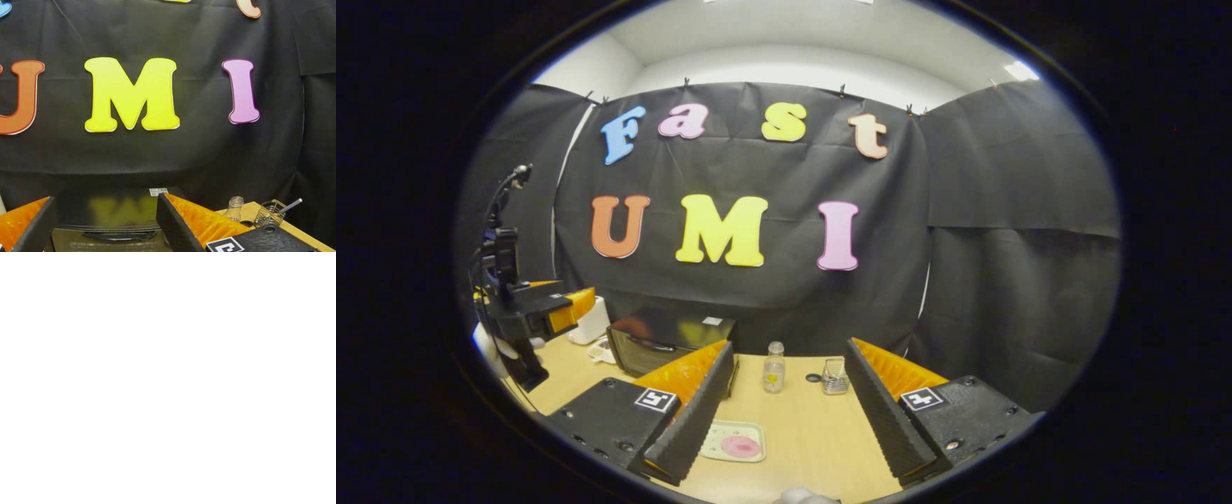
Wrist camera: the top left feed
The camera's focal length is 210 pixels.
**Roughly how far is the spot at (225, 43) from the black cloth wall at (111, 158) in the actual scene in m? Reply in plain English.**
The black cloth wall at (111, 158) lies at a distance from the spot at (225, 43) of about 0.694 meters.

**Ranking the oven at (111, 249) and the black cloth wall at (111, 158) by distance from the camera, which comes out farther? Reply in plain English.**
Of the oven at (111, 249) and the black cloth wall at (111, 158), the camera is farther from the black cloth wall.

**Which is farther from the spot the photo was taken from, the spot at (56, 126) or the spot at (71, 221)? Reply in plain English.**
From the camera's viewpoint, the farther of the spot at (56, 126) and the spot at (71, 221) is the spot at (56, 126).

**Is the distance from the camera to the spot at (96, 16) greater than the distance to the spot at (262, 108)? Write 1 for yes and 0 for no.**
0

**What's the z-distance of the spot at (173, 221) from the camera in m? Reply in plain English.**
The spot at (173, 221) has a depth from the camera of 0.119 meters.

